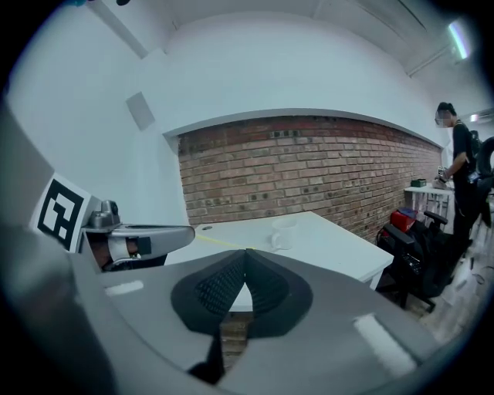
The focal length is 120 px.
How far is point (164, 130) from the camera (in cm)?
61.5
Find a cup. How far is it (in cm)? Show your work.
Pixel: (287, 238)
Endpoints: (272, 233), (295, 233)
Span in the image = 295 - 272 = 23 px
True span ~ 7.8 cm
Depth = focal length * true span / span in the image = 120 * 7.8 / 23 = 40.7 cm
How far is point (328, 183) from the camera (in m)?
0.744
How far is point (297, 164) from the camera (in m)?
0.748
